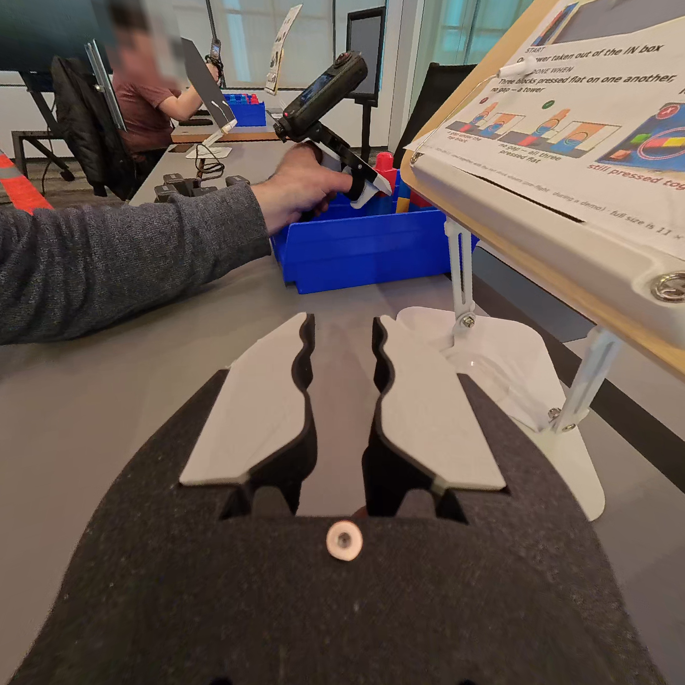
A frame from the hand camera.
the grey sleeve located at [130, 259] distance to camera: 30.1 centimeters
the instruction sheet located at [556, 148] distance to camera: 15.6 centimeters
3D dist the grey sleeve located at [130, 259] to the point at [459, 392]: 35.1 centimeters
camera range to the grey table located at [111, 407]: 25.9 centimeters
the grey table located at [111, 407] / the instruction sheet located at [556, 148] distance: 37.8 centimeters
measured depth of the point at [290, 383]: 8.7 centimeters
